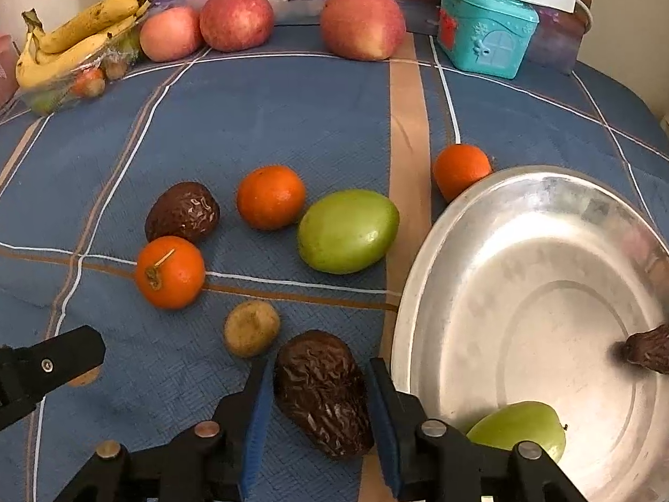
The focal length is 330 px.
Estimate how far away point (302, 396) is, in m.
0.112
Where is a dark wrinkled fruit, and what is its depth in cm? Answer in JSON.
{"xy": [182, 211], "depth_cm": 15.6}
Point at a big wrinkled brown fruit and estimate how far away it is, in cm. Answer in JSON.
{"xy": [324, 393], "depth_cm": 11.1}
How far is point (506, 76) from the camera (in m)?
0.232
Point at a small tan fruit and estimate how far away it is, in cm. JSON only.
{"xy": [251, 328], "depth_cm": 13.7}
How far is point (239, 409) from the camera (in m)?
0.085
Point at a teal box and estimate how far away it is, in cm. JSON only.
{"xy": [486, 36], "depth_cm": 19.5}
